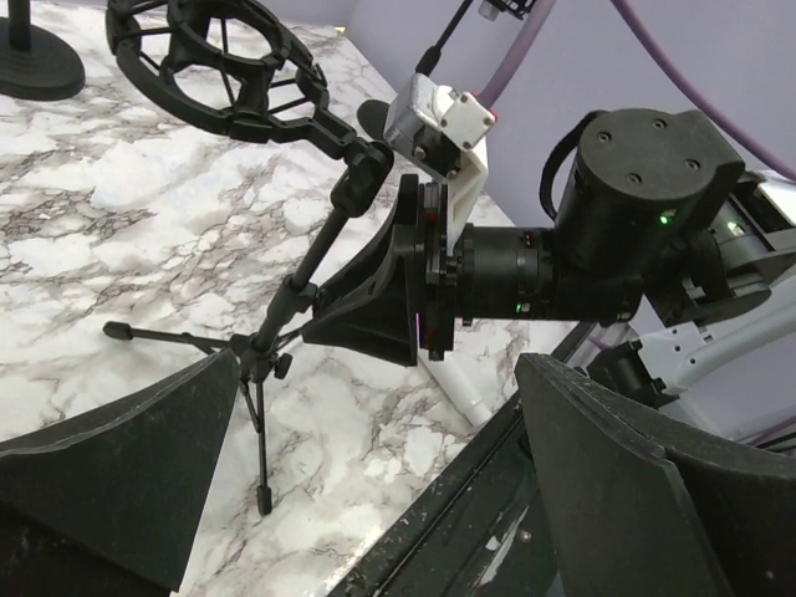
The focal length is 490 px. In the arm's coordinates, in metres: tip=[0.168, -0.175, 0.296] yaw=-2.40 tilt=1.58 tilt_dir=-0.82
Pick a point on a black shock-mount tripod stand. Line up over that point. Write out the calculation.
Black shock-mount tripod stand: pixel (250, 118)
Spot straight below the gripper: (187, 560)
Offset right in the picture ≈ -0.060 m (as if seen from straight overhead; perspective puts the point's pixel right of the landing spot)
Offset up in the picture ≈ 0.121 m
Picture right, in the arm's axes = (cos(yaw), sin(yaw)) = (cos(-2.40), sin(-2.40)) = (-0.737, -0.675)
Picture up, in the arm's axes = (-sin(yaw), cos(yaw)) = (0.675, -0.737)
Move = offset right × picture right + offset up × picture up = -0.060 × (-0.737, -0.675) + 0.121 × (0.675, -0.737) = (0.126, -0.049) m
Target = tip + move = (0.168, -0.175) + (0.126, -0.049) = (0.294, -0.224) m
Distance to move = √(0.126² + (-0.049)²) = 0.135 m
Lined up already (within 0.02 m)? 0.135 ≥ 0.02, so no
